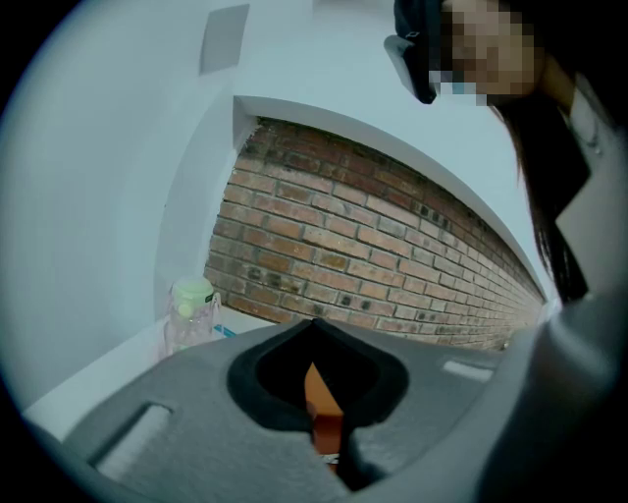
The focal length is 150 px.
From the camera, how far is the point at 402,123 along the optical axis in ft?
1.09

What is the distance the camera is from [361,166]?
47.9cm

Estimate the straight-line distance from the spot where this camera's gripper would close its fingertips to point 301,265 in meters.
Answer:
0.37

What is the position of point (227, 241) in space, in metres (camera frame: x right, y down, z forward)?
(-0.293, -0.025, 0.456)

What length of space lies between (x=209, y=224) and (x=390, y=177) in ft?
2.17

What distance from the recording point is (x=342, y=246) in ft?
1.60

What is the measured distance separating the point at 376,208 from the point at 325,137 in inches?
12.58

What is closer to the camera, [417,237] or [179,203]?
[179,203]

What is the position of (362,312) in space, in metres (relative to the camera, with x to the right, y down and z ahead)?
(0.176, 0.236, 0.505)

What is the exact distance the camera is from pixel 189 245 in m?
0.37

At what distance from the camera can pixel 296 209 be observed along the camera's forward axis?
47.0 centimetres

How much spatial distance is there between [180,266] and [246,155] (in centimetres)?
42.2

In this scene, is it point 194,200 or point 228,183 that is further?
point 228,183

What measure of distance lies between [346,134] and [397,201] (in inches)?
11.73

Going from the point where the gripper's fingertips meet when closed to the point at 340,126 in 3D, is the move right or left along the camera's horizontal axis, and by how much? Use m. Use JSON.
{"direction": "right", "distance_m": 0.068}

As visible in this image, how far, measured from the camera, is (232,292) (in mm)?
465

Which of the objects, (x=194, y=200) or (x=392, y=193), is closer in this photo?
(x=194, y=200)

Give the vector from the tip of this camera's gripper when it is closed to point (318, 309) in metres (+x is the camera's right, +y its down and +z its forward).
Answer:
(0.005, 0.159, 0.382)

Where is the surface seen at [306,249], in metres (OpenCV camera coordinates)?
(-0.026, 0.001, 0.478)

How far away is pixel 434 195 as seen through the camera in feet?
1.67

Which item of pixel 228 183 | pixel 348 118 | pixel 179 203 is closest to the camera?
pixel 179 203

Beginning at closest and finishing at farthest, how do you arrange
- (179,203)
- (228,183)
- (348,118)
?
(179,203)
(348,118)
(228,183)

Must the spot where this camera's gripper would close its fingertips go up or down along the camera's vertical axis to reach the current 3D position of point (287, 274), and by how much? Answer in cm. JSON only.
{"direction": "down", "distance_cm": 3.2}

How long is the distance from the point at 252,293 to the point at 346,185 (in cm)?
48.9

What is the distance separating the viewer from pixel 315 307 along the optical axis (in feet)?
1.61

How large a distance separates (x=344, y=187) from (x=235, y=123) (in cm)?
42.5

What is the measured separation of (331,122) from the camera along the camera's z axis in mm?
360
